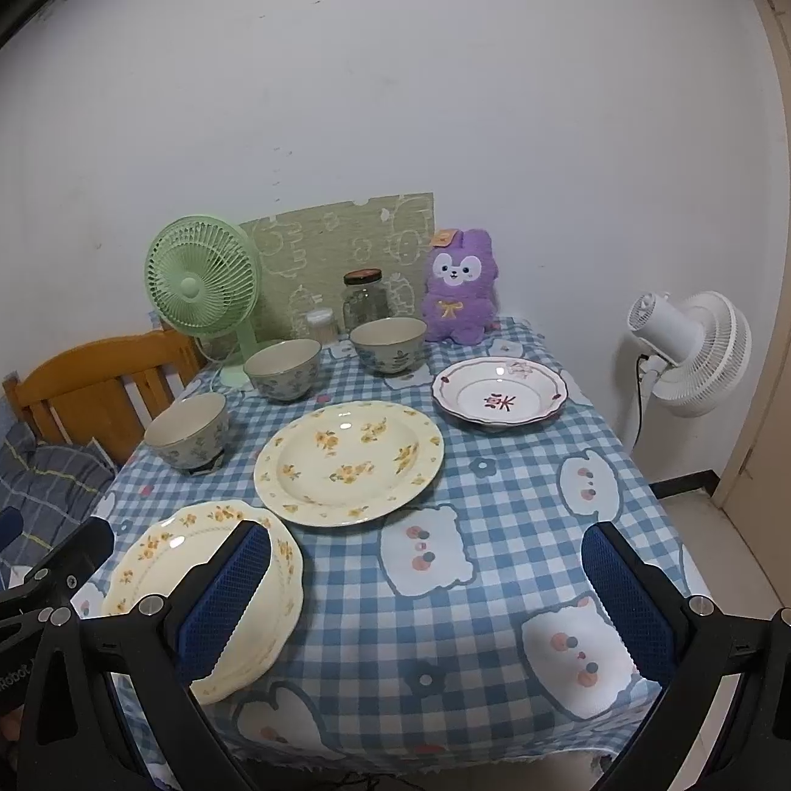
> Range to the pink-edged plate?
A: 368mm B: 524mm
B
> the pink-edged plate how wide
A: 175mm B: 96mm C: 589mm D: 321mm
A
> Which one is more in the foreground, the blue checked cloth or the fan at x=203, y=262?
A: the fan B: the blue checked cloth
B
